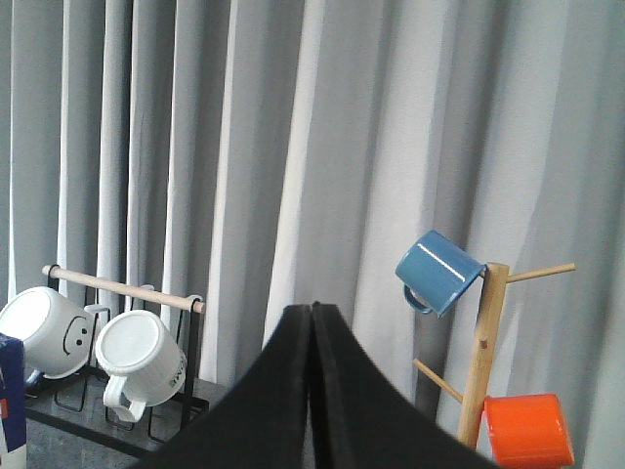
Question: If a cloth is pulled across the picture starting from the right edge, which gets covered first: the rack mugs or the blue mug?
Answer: The blue mug

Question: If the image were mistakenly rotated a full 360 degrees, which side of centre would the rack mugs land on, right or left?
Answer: Left

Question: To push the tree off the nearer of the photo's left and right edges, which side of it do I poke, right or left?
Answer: Left

